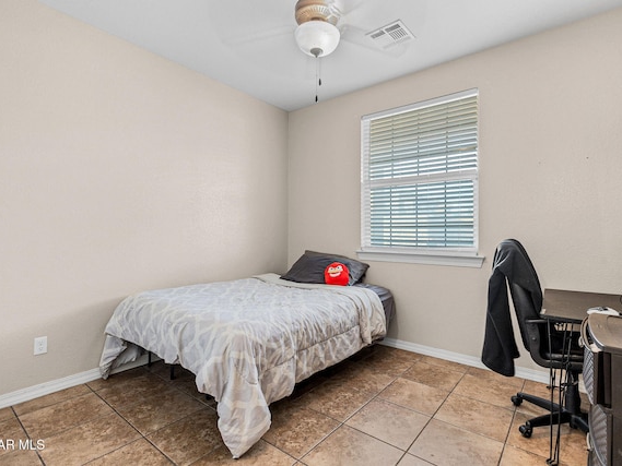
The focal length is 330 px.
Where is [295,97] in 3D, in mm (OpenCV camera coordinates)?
(-166, -1496, 3624)

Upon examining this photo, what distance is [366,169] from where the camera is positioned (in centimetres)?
339

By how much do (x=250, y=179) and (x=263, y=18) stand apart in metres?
1.67

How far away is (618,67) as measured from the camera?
6.90 ft

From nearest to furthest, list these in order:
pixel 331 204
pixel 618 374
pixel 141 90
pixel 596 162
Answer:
pixel 618 374
pixel 596 162
pixel 141 90
pixel 331 204

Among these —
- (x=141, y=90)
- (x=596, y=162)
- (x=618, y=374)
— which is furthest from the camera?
(x=141, y=90)

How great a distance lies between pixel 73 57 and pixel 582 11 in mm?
3510

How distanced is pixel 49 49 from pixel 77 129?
53cm

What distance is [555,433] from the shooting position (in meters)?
1.76

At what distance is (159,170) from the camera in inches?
112

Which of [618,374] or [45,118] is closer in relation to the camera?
[618,374]

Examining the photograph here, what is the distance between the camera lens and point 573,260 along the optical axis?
225cm

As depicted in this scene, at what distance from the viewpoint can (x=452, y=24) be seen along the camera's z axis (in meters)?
2.30

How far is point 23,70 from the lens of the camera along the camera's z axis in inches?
85.4

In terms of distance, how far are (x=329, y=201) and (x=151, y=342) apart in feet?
7.27

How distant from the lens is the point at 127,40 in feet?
8.62

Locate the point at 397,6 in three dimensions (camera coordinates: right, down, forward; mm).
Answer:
(564, -1480, 2123)

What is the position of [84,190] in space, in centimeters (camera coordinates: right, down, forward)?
(-164, -31, 242)

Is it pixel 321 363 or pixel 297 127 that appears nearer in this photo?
pixel 321 363

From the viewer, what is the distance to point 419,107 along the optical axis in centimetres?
299

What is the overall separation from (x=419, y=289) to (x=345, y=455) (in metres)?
1.70

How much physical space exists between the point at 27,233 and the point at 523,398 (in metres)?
3.35
